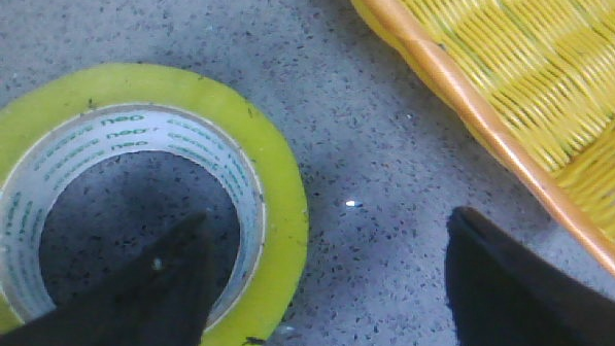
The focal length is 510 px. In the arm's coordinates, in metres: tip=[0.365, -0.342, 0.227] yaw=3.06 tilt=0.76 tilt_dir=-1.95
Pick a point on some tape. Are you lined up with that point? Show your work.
Tape: at (106, 110)
Where the gripper would land if it went straight down: (276, 283)
Offset right in the picture: about -0.061 m
Offset up in the picture: about 0.053 m
Picture right, in the arm's axes = (cos(yaw), sin(yaw)) = (cos(3.06), sin(3.06)) = (-0.997, 0.082)
Picture up, in the arm's axes = (-sin(yaw), cos(yaw)) = (-0.082, -0.997)
Move = offset right * picture right + offset up * picture up = -0.061 * (-0.997, 0.082) + 0.053 * (-0.082, -0.997) = (0.056, -0.058) m
New position = tip + move = (0.365, -0.342) + (0.056, -0.058) = (0.421, -0.400) m
Length of the move = sqrt(0.056^2 + (-0.058)^2) = 0.081 m
Lined up (within 0.02 m)? 0.081 >= 0.02, so no
